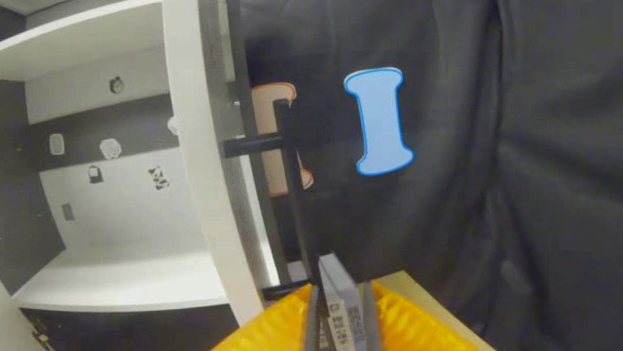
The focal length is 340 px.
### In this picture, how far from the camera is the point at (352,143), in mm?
approximately 818 millimeters

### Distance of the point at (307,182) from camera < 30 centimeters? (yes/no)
no

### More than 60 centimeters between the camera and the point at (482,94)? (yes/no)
yes

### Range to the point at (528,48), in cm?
approximately 68.5 centimeters

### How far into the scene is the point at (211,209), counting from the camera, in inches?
approximately 5.4 inches

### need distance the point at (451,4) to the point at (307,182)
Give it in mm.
approximately 687 millimeters

